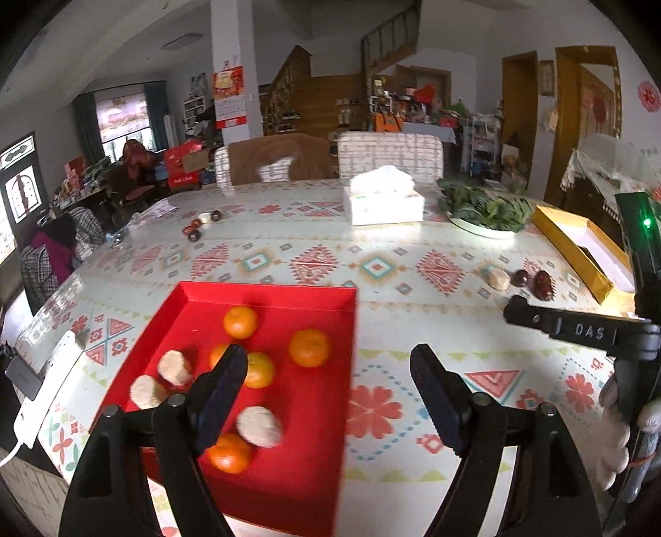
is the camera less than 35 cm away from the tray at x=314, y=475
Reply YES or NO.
YES
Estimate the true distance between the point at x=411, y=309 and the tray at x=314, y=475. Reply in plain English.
A straight line from the point at x=411, y=309 to the tray at x=314, y=475 would be 20.8 cm long.
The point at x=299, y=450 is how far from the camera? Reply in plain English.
From the lens, the point at x=299, y=450 is about 16.7 cm away.
